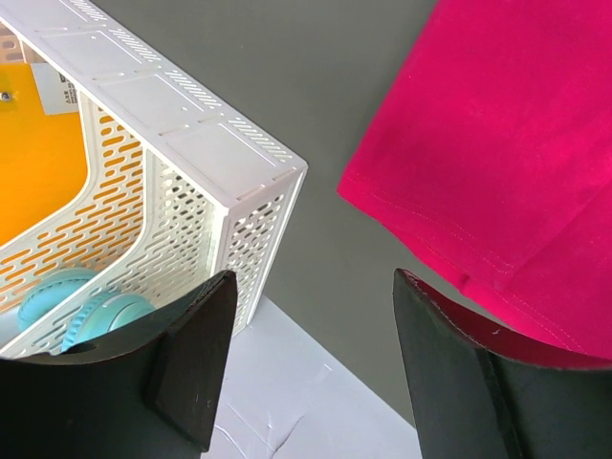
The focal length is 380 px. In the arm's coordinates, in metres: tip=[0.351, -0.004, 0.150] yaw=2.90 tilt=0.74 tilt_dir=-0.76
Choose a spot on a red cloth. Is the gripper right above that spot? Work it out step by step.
Red cloth: at (481, 163)
Going straight down, the gripper lands at: (436, 182)
Error right in the image ≈ 0.024 m
Error up in the image ≈ 0.017 m
Image right, in the arm's axes = (cos(yaw), sin(yaw)) = (cos(2.90), sin(2.90)) = (-0.971, 0.239)
Image up, in the arm's axes = (-sin(yaw), cos(yaw)) = (-0.239, -0.971)
Move = error right · image right + error up · image up = 0.024 · (-0.971, 0.239) + 0.017 · (-0.239, -0.971) = (-0.027, -0.011) m
New position = tip + move = (0.351, -0.004) + (-0.027, -0.011) = (0.324, -0.015) m
Distance to move = √((-0.027)² + (-0.011)²) = 0.029 m
Lined up (within 0.02 m)? 0.029 ≥ 0.02, so no
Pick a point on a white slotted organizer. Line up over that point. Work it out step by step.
White slotted organizer: at (187, 195)
Going straight down, the gripper lands at: (436, 182)
Error right in the image ≈ -0.211 m
Error up in the image ≈ -0.053 m
Image right, in the arm's axes = (cos(yaw), sin(yaw)) = (cos(2.90), sin(2.90)) = (-0.971, 0.239)
Image up, in the arm's axes = (-sin(yaw), cos(yaw)) = (-0.239, -0.971)
Move = error right · image right + error up · image up = -0.211 · (-0.971, 0.239) + (-0.053) · (-0.239, -0.971) = (0.218, 0.001) m
New position = tip + move = (0.351, -0.004) + (0.218, 0.001) = (0.569, -0.003) m
Distance to move = √(0.218² + 0.001²) = 0.218 m
Lined up before moving (within 0.02 m)? 0.218 ≥ 0.02, so no
